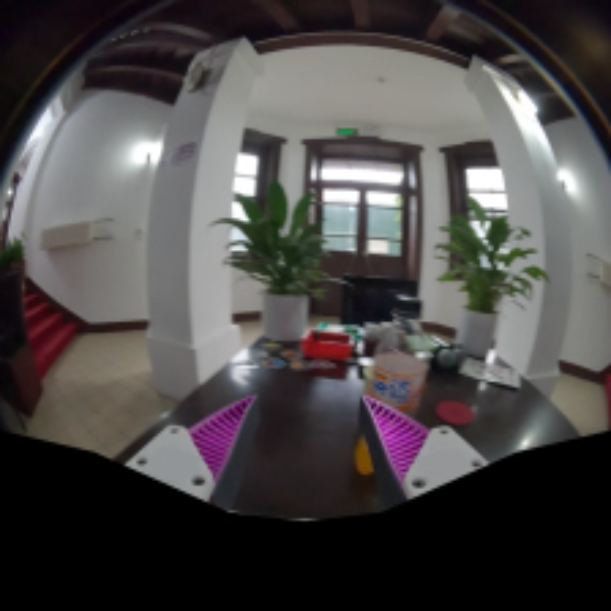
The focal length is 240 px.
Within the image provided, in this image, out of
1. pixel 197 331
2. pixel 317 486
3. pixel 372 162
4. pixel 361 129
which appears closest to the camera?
pixel 317 486

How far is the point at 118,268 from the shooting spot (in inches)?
101.53

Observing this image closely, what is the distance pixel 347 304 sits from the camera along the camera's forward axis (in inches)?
49.27

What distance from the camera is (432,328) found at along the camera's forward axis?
134.55 inches

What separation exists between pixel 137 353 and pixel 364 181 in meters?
4.133

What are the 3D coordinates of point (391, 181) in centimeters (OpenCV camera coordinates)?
(142.1, -206.9, 345.3)

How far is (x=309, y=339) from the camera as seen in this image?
65.3cm

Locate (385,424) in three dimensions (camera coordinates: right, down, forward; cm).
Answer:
(4.0, 6.1, 10.5)

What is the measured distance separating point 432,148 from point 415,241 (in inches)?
65.71

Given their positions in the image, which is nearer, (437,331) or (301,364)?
(301,364)

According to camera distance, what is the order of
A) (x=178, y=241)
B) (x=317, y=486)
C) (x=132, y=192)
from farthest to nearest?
1. (x=132, y=192)
2. (x=178, y=241)
3. (x=317, y=486)

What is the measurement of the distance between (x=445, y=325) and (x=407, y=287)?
267.1 centimetres

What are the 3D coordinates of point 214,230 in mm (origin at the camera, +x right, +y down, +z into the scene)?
(-612, -486, 1436)

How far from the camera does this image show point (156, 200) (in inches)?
48.86

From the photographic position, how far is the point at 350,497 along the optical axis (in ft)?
0.709

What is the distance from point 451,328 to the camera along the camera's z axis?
321.0 centimetres

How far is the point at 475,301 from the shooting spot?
685 millimetres

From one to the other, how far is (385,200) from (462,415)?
3864mm

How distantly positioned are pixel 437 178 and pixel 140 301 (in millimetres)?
4963

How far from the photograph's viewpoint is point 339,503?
20.8cm

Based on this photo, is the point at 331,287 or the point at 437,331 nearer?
the point at 437,331

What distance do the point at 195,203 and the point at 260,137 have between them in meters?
2.947
